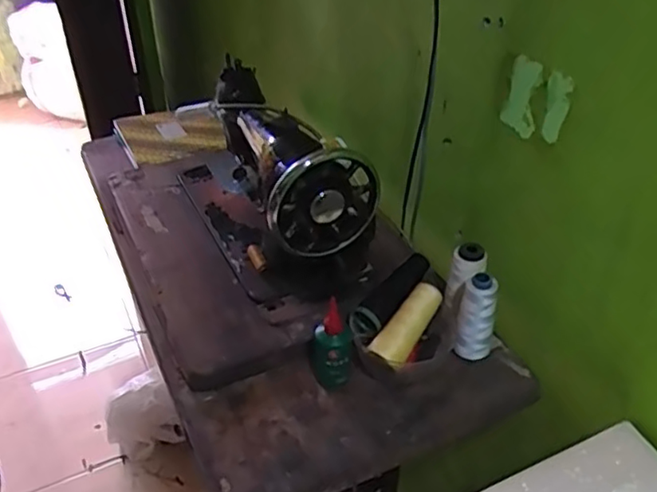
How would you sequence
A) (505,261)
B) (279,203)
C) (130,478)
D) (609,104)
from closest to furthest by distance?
(609,104)
(279,203)
(505,261)
(130,478)

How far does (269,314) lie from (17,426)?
1.15m

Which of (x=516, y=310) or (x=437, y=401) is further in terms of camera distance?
(x=516, y=310)

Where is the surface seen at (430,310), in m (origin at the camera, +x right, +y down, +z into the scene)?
(0.122, 0.077, 0.760)

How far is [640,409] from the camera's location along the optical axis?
2.275 ft

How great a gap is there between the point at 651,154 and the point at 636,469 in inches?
12.14

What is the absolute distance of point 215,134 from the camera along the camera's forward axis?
1.21 meters

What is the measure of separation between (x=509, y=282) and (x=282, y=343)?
1.054 ft

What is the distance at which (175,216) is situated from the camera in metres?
0.99

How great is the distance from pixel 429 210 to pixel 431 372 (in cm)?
29.2

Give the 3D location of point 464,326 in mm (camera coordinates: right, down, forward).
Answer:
(159, 94, 747)

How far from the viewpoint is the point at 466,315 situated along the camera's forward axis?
0.74 meters

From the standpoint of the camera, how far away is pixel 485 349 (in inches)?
30.70

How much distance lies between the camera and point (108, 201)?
106.0cm

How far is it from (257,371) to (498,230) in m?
0.36

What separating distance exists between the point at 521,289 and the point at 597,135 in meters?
0.26

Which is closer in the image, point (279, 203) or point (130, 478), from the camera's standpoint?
point (279, 203)

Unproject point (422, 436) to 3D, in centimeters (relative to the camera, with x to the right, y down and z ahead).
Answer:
(10.3, 20.9, 70.0)

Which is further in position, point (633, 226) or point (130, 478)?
point (130, 478)

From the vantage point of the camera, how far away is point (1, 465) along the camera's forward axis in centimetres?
153.4

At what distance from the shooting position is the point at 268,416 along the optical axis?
709 millimetres

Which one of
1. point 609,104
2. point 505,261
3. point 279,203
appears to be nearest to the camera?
point 609,104

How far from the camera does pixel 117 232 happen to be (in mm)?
971
